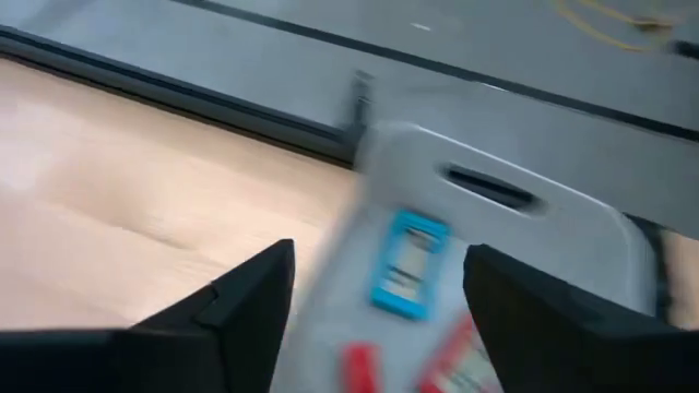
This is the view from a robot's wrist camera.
Q1. Left or right of the claw is the grey tray near x=568, y=218? Return JSON.
A1. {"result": "right"}

Q2. I want to touch the small light-blue block near x=407, y=263. How should I move, in my own frame (meters)? Return JSON. Positive means right and up and forward.
A2. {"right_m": 0.027, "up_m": -0.062, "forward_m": 0.095}

Q3. Measured only along the gripper's pointing direction, how far away from the fingertips is the grey tray near x=568, y=218 (meters)? Return JSON.
A3. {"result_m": 0.073}

